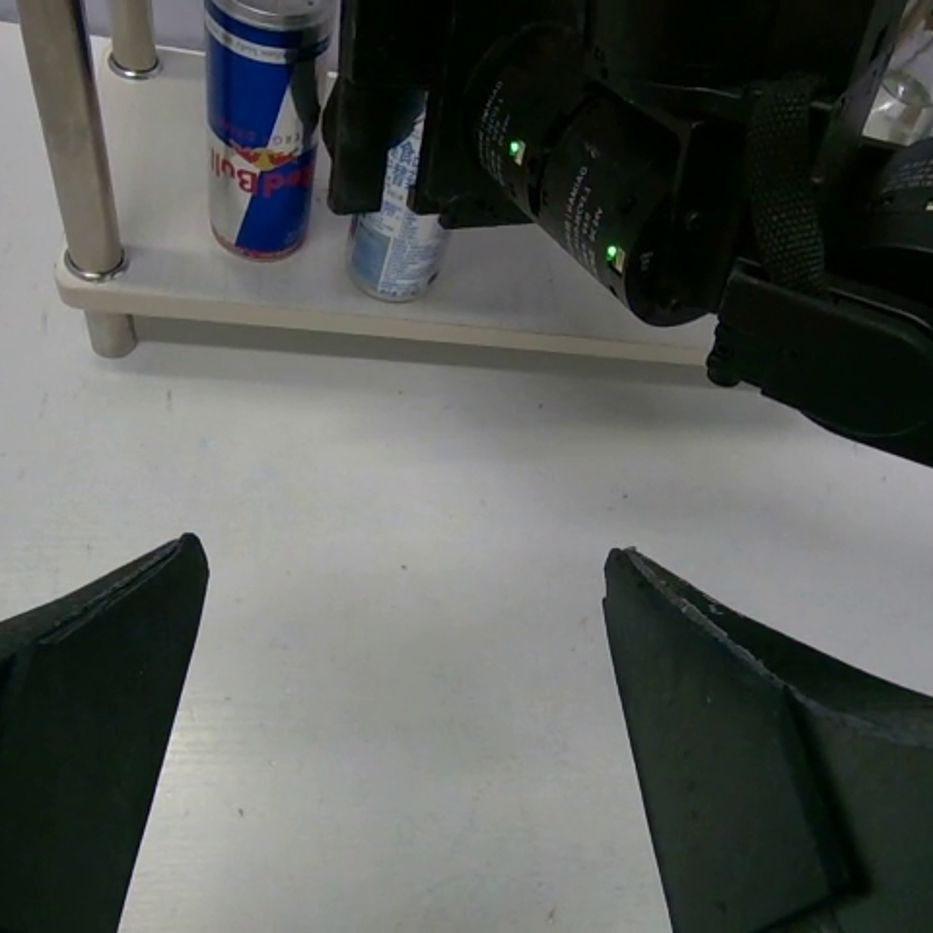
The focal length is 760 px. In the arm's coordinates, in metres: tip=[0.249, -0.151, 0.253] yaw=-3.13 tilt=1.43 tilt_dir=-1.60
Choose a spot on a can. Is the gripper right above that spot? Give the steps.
Can: at (265, 43)
Where the gripper would land: (283, 768)
Offset right in the picture ≈ -0.054 m
Offset up in the picture ≈ 0.240 m
Picture right, in the arm's axes = (cos(yaw), sin(yaw)) = (cos(-3.13), sin(-3.13)) = (-1.000, -0.012)
Picture up, in the arm's axes = (-sin(yaw), cos(yaw)) = (0.012, -1.000)
Move = offset right * picture right + offset up * picture up = -0.054 * (-1.000, -0.012) + 0.240 * (0.012, -1.000) = (0.057, -0.239) m
Target = tip + move = (0.249, -0.151) + (0.057, -0.239) = (0.306, -0.390) m
Distance to move = sqrt(0.057^2 + (-0.239)^2) = 0.246 m
Lined up (within 0.02 m)? 0.246 >= 0.02, so no
